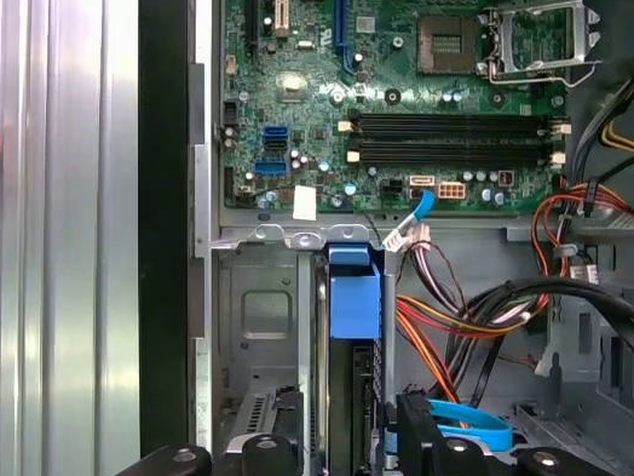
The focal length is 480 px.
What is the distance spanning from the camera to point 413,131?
1.077 feet

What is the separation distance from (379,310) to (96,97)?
273mm

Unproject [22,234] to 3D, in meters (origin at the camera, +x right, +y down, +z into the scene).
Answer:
(-0.218, -0.003, 0.351)

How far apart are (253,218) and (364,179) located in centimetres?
8.3

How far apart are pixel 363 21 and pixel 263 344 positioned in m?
0.241

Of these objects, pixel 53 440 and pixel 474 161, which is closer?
pixel 474 161

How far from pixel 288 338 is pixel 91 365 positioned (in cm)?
14.8

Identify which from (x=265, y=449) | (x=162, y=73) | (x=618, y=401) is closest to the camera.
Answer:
(x=265, y=449)

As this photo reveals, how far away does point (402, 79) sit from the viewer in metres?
0.334

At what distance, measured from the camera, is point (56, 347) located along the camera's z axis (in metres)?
0.352

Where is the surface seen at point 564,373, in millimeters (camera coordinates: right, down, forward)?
(155, 85, 299)

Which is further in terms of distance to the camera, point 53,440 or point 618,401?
point 53,440

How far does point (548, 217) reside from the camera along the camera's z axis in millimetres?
341

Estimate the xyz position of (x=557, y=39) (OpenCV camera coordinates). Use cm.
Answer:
(16.6, -13.7, 32.8)

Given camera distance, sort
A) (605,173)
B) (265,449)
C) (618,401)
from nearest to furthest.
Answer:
(265,449) → (618,401) → (605,173)

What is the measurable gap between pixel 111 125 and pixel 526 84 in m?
0.300

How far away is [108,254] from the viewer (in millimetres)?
352

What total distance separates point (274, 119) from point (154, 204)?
171mm

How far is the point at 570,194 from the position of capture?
30.9 cm

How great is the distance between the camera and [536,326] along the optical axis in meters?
0.350

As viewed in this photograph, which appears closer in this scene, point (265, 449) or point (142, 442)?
point (265, 449)

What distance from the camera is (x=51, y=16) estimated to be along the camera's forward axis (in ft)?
1.135

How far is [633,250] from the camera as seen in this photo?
0.265 m
